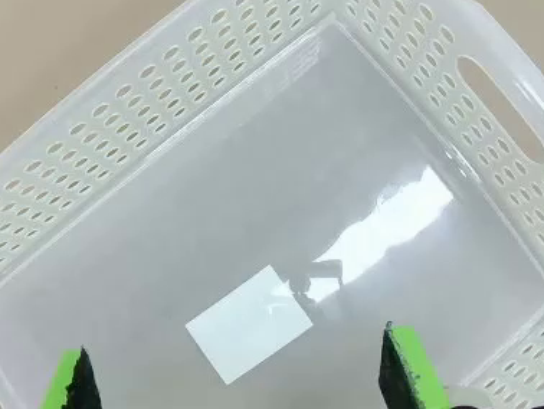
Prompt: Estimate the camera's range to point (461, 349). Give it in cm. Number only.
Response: 25.2

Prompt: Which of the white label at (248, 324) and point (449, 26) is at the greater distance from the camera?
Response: white label at (248, 324)

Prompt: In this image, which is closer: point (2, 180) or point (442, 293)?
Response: point (2, 180)

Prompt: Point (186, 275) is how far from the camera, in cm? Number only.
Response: 24.9

